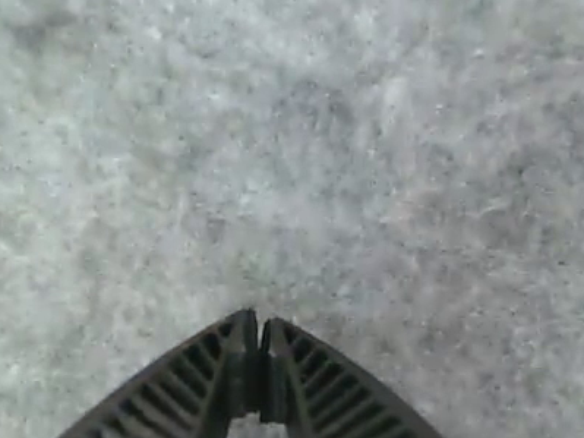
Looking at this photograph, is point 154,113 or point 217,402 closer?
point 217,402

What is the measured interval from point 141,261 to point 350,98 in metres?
0.056

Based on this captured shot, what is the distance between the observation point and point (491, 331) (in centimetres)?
13.9

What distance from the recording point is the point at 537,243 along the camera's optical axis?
0.143m

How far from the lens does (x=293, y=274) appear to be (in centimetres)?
13.7

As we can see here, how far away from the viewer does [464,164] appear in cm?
14.3

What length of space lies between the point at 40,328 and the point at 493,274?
94 millimetres

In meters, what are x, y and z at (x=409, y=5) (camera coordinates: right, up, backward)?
(0.026, 0.047, -0.146)

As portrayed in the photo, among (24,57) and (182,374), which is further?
(24,57)

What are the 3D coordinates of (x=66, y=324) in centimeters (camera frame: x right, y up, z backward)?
(-4.5, -2.1, -13.3)

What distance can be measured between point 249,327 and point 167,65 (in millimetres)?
58

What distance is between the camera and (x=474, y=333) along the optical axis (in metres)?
0.139

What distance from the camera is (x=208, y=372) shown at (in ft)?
0.365

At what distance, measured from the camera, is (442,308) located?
13.9 centimetres

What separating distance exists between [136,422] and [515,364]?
0.082m

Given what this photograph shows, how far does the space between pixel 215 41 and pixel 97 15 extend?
25mm

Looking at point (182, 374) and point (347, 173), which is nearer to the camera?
point (182, 374)

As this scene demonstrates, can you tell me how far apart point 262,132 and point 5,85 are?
5.3cm

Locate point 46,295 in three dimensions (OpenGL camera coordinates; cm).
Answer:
(-4.9, -1.5, -13.3)

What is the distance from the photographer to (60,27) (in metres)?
0.139

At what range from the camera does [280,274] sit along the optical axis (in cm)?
13.7
